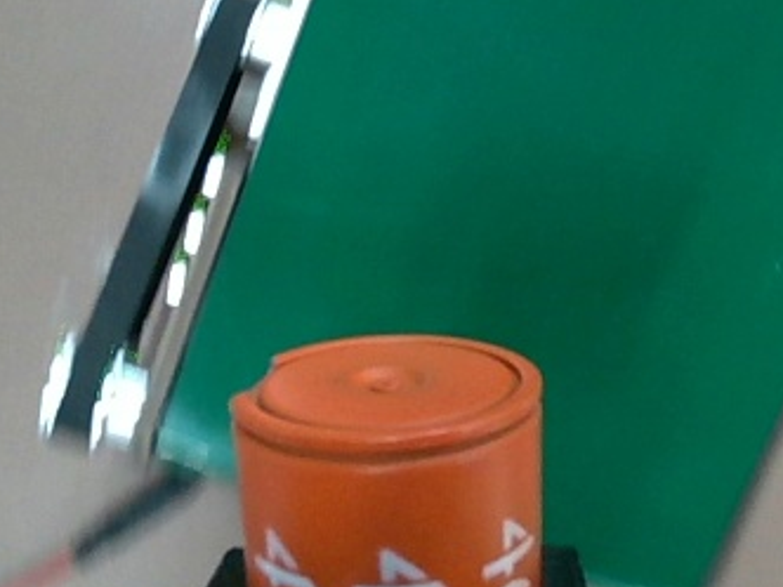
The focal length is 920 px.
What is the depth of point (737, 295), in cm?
23.2
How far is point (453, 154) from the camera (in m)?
0.221
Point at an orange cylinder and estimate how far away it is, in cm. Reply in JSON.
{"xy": [395, 571], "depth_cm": 11.6}
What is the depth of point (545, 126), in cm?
22.2
